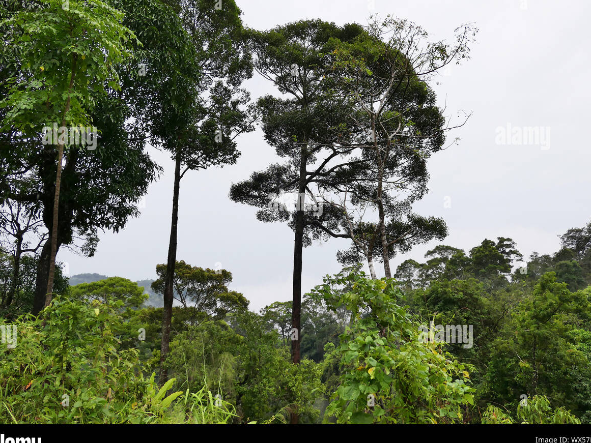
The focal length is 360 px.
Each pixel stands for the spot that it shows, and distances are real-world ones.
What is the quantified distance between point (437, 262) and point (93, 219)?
2406 cm

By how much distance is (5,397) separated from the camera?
8.15ft

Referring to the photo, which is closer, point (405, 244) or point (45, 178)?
point (45, 178)

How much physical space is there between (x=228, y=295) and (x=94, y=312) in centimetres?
1493

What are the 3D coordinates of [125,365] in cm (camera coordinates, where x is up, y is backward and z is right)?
(-94, -232, -111)

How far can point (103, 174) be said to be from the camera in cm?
885

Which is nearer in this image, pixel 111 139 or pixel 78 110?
pixel 78 110

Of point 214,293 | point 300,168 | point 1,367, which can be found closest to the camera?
point 1,367

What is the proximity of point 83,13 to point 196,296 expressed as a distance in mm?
13939

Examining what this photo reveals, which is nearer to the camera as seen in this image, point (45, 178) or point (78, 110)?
point (78, 110)

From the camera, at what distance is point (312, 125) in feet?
37.0

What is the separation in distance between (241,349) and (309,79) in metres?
9.72

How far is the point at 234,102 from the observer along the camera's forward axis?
41.8 feet

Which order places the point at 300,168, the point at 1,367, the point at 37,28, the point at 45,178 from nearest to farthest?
the point at 1,367
the point at 37,28
the point at 45,178
the point at 300,168

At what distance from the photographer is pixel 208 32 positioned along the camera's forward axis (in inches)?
487

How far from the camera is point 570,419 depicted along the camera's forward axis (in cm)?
266

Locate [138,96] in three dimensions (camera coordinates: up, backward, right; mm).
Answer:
(3404, -9765, -4263)

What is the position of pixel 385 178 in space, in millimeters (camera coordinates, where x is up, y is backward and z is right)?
(1429, -11842, 2986)

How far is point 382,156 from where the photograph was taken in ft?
36.4

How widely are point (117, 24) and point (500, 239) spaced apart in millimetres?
33942

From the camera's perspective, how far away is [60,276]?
1119 cm

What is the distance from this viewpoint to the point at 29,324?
301 centimetres

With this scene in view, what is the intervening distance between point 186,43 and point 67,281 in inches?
330
